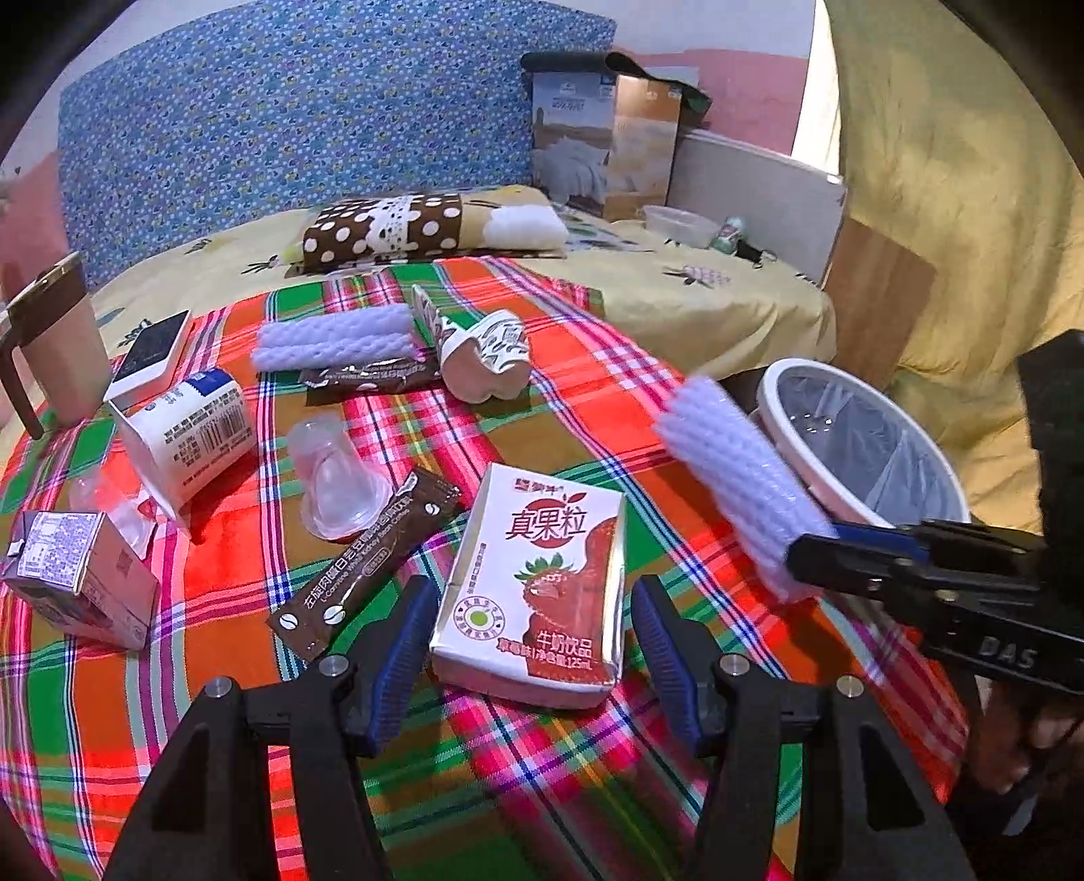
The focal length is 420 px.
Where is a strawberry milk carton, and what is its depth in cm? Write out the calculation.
Pixel: (542, 577)
Edges: (451, 570), (622, 609)
Size in pixels = √((622 − 451)² + (609 − 570)²) = 175 px
Real size ≈ 5.1 cm
Depth = focal length × real size ÷ size in pixels = 420 × 5.1 ÷ 175 = 12.2 cm
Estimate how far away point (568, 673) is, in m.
0.101
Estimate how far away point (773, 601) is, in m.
0.157
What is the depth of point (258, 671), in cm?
11.4
